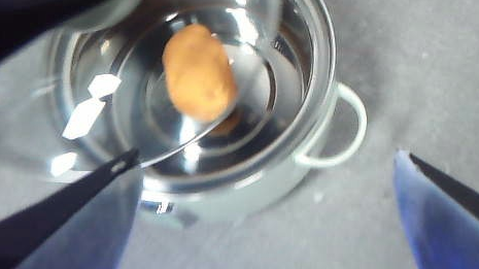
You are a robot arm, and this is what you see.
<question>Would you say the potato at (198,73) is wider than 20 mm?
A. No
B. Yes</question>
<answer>B</answer>
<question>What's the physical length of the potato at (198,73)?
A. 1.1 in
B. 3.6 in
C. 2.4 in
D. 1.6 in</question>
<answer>B</answer>
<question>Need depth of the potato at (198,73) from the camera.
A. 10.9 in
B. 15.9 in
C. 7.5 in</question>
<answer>B</answer>
